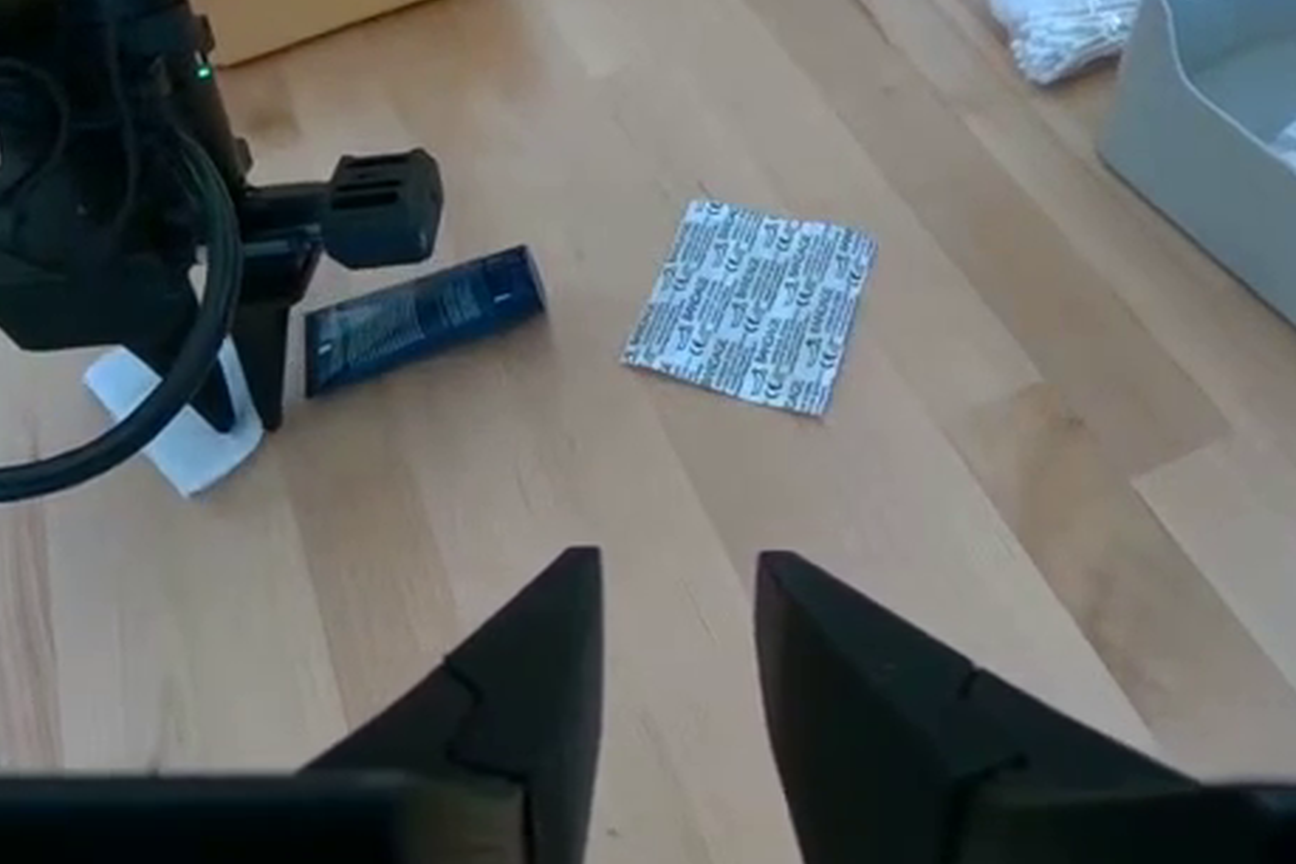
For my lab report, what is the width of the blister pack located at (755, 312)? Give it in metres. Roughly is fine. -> 0.08 m
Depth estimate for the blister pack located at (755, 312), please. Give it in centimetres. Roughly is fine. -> 37 cm
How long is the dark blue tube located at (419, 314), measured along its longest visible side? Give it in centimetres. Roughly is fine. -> 10 cm
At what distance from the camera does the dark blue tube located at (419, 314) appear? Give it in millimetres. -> 366 mm
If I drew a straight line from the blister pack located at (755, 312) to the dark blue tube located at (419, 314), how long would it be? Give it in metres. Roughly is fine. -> 0.13 m
